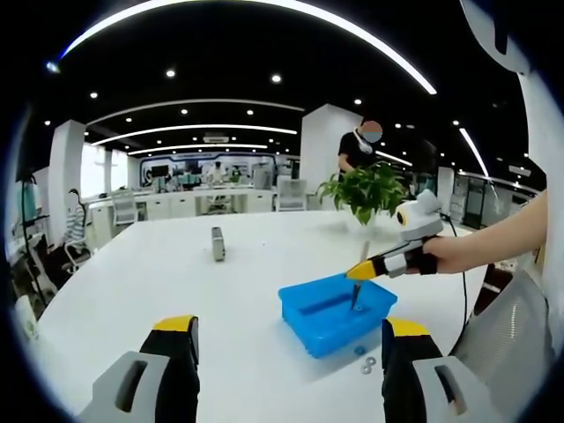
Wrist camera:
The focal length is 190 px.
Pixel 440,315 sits 0.259 m from the camera.
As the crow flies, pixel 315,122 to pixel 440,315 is 3.713 m.
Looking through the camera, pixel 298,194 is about 3.054 m away.
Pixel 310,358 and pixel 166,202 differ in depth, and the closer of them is pixel 310,358.
